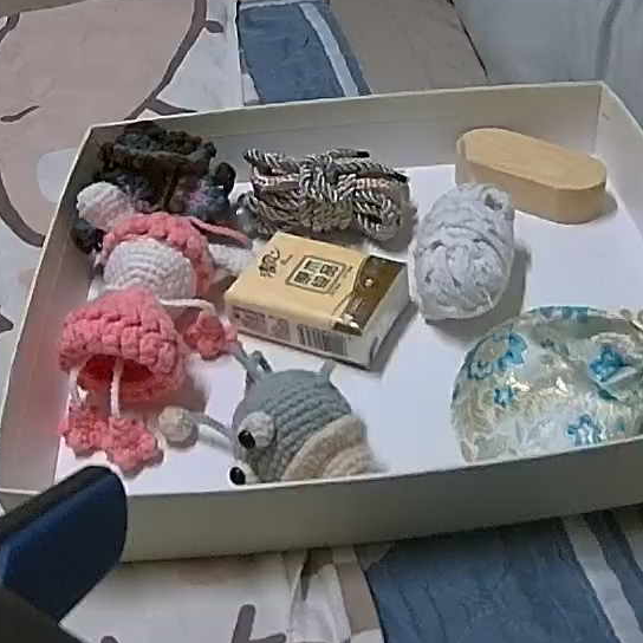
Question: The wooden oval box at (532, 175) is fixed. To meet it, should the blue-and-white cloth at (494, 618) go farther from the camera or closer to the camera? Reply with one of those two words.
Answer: Farther

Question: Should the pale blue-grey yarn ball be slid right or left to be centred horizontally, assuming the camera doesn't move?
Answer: Left

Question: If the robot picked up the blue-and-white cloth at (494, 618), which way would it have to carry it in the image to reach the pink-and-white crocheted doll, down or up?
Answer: Up

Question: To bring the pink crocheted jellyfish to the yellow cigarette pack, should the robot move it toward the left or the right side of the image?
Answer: Right

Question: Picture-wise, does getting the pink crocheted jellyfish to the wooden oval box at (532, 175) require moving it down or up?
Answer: Up

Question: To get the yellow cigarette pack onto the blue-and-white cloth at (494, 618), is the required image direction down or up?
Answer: Down

